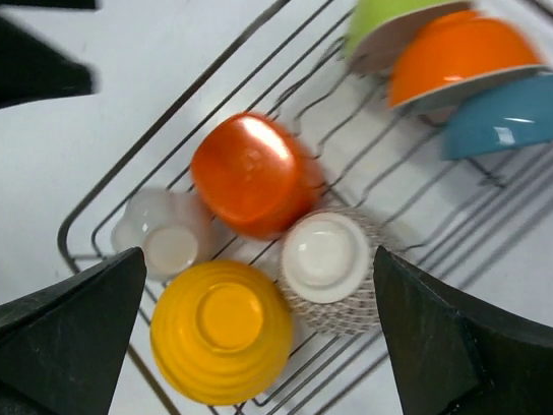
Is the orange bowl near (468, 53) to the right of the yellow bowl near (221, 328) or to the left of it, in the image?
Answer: right
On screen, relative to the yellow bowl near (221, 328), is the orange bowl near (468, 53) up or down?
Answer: up
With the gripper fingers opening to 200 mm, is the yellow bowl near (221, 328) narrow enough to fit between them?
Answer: yes
